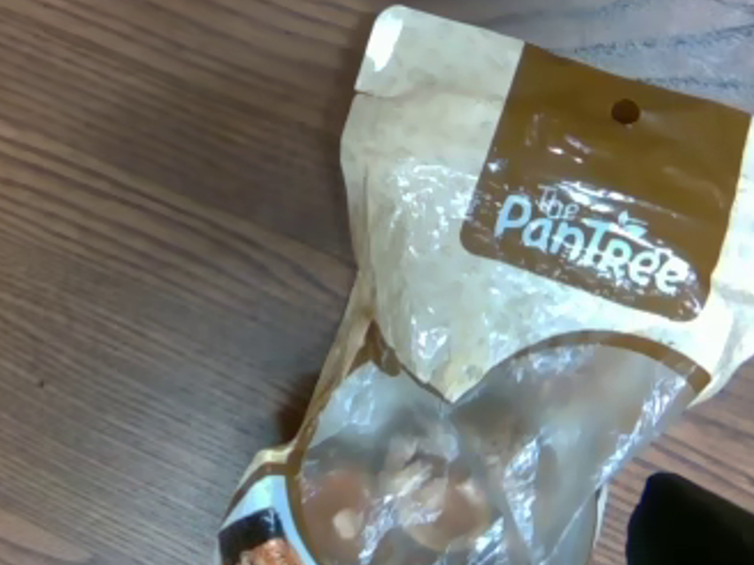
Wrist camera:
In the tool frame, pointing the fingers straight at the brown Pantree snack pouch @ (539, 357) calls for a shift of 8.4 centimeters to the right and 6.0 centimeters down.
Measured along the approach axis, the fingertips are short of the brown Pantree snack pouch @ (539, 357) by 11.9 centimeters.
